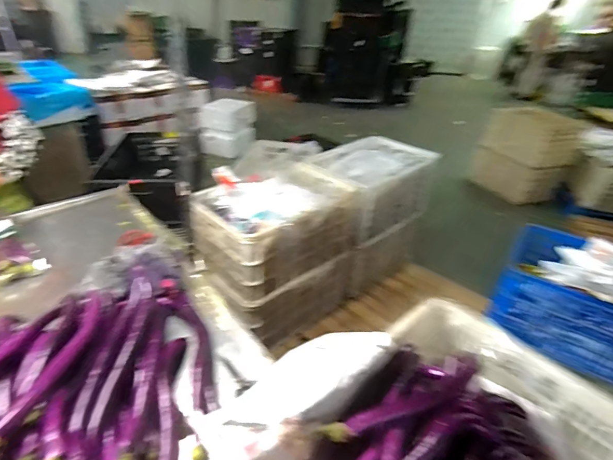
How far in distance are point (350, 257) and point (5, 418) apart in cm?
141.7

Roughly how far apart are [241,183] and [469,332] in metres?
0.991

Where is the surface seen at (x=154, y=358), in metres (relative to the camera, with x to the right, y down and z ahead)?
(-0.279, 0.236, 0.650)

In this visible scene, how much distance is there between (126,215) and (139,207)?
0.186 ft

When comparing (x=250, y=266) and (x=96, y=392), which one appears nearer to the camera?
(x=96, y=392)

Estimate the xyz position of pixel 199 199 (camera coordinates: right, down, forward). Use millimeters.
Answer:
(-428, -120, 1419)

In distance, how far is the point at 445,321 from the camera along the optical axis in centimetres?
78.2

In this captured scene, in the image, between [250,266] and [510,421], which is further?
[250,266]

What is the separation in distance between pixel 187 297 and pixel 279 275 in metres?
0.566

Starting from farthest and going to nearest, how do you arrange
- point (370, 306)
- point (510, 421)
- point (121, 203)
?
point (370, 306)
point (121, 203)
point (510, 421)

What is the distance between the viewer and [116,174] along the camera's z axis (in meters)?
1.765

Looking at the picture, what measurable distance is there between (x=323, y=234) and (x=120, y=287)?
907mm

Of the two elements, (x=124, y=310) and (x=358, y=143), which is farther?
(x=358, y=143)

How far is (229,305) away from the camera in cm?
135.1

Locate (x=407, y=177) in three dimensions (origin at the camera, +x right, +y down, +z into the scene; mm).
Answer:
(487, -259, 1850)

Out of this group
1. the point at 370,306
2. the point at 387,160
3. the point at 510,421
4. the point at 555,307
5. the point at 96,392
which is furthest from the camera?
the point at 387,160

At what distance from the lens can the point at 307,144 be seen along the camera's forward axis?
2.380 metres

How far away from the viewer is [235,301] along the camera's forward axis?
4.404 feet

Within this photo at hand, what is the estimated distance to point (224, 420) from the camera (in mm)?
569

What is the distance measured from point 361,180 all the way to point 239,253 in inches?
31.24

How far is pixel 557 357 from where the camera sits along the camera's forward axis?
1467 millimetres

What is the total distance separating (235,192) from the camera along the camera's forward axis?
4.696 ft

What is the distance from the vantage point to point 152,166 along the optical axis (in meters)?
1.942
